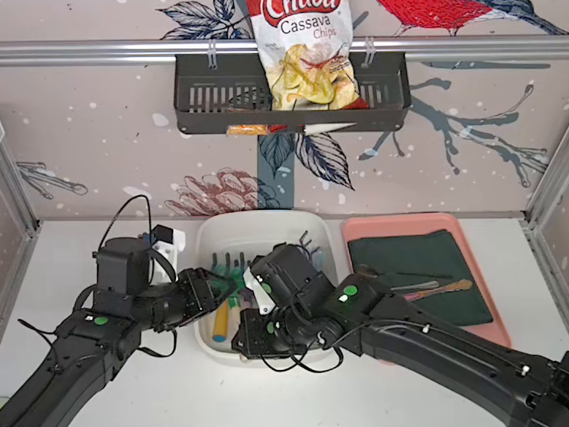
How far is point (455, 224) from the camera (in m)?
1.21
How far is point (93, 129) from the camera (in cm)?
110.4
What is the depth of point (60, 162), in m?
1.18
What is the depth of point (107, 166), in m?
1.18
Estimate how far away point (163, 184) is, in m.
1.23
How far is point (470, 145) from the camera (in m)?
1.17
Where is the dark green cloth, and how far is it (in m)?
(421, 254), 1.158 m
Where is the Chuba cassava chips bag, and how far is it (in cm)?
(300, 5), 82.9 cm
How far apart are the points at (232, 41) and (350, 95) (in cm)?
24.7
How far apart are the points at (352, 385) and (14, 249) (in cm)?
83.6
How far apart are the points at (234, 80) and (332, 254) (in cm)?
38.1
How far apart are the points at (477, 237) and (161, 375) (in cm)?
75.2
